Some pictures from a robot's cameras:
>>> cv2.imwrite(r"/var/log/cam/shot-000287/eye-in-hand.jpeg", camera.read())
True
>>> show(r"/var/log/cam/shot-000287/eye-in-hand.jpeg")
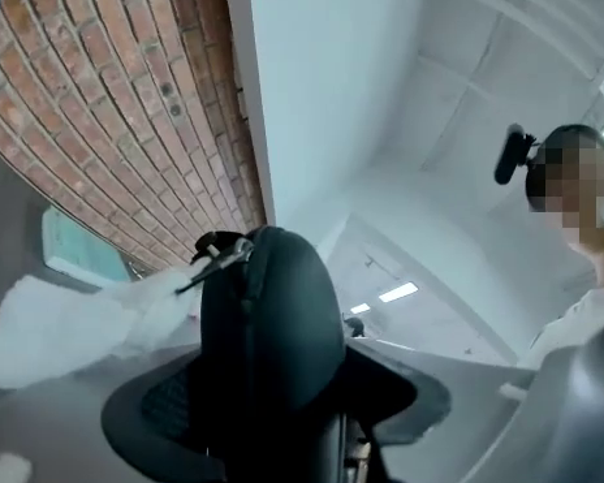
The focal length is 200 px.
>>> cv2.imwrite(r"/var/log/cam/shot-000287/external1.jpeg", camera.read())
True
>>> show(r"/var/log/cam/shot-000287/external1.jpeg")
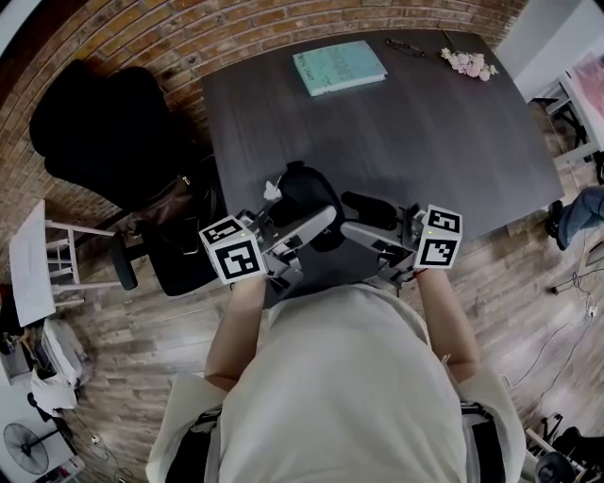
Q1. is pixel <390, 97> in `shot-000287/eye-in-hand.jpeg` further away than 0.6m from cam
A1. yes

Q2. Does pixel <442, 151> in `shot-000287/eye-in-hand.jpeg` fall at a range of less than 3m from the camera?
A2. yes

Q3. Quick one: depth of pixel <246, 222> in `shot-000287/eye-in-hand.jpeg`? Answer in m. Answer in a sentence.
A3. Seen from the camera, pixel <246, 222> in `shot-000287/eye-in-hand.jpeg` lies at a depth of 1.18m.

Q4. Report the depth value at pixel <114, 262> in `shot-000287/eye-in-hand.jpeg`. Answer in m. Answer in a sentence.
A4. Relative to the camera, pixel <114, 262> in `shot-000287/eye-in-hand.jpeg` sits at a depth of 0.41m.

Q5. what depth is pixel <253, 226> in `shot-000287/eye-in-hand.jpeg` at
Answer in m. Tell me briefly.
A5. Pixel <253, 226> in `shot-000287/eye-in-hand.jpeg` has a depth from the camera of 1.26m.

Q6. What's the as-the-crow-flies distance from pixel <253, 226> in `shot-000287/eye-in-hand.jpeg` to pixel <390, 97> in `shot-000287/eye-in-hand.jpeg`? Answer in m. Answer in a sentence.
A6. A string stretched from pixel <253, 226> in `shot-000287/eye-in-hand.jpeg` to pixel <390, 97> in `shot-000287/eye-in-hand.jpeg` would measure 1.43m.

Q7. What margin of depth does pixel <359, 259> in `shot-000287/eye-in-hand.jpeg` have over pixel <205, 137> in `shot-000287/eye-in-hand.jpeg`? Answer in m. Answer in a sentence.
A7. The depth offset of pixel <359, 259> in `shot-000287/eye-in-hand.jpeg` relative to pixel <205, 137> in `shot-000287/eye-in-hand.jpeg` is 3.38m.

